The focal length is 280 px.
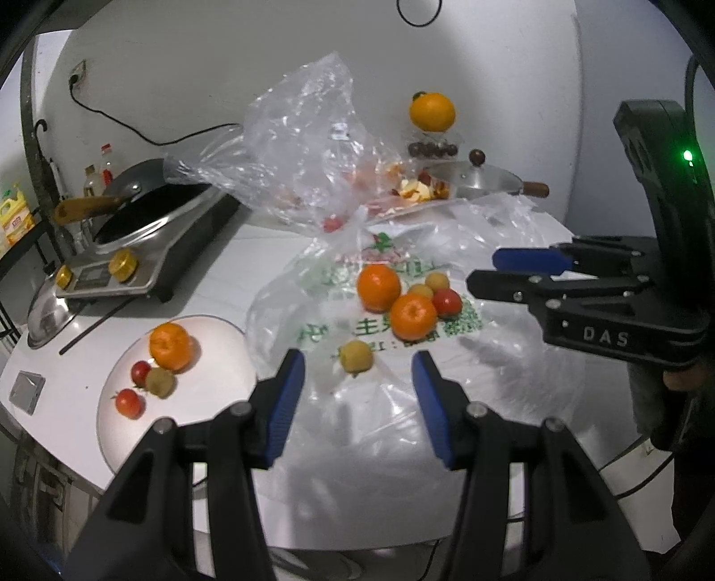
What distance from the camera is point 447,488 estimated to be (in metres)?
0.134

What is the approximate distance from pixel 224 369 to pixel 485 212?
29.4cm

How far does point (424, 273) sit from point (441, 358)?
113mm

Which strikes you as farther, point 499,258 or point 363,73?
point 363,73

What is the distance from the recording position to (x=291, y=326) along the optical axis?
0.240 meters

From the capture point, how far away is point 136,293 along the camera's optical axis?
0.242 meters

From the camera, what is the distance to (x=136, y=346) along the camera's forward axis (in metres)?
0.211

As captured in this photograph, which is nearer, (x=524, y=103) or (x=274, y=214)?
(x=274, y=214)

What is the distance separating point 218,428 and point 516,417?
0.198m

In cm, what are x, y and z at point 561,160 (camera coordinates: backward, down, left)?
(-61.3, -40.4, -64.9)

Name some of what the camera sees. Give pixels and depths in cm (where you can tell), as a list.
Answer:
- crumpled clear bag [308,147]
- flat plastic bag [402,402]: 18.8 cm
- white plate [214,393]: 19.8 cm
- black wok [147,210]: 34.9 cm
- mandarin [170,346]: 19.8 cm
- red tomato [447,301]: 24.4 cm

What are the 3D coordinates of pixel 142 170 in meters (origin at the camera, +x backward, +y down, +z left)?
(-0.386, -0.235, 0.426)

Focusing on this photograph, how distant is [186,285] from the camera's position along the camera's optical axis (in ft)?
1.119

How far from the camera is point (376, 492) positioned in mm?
139

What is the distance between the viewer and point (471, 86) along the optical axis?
51.0 centimetres

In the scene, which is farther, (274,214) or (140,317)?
(274,214)

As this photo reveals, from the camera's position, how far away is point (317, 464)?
0.509 ft

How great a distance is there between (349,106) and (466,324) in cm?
35.1
